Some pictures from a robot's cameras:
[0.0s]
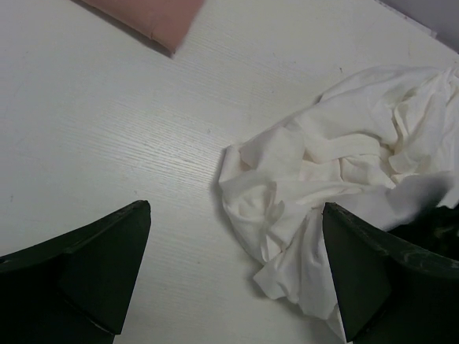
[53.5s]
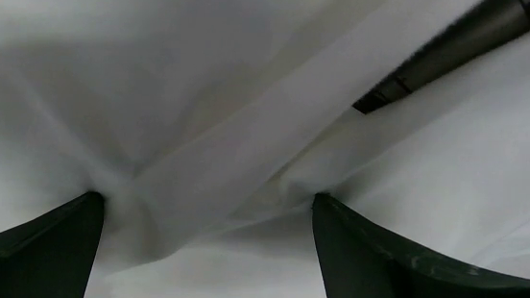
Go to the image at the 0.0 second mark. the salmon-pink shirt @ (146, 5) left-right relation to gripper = left
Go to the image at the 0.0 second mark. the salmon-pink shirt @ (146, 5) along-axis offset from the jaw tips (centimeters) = 31.3
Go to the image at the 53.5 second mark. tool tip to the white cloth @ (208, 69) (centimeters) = 6.4
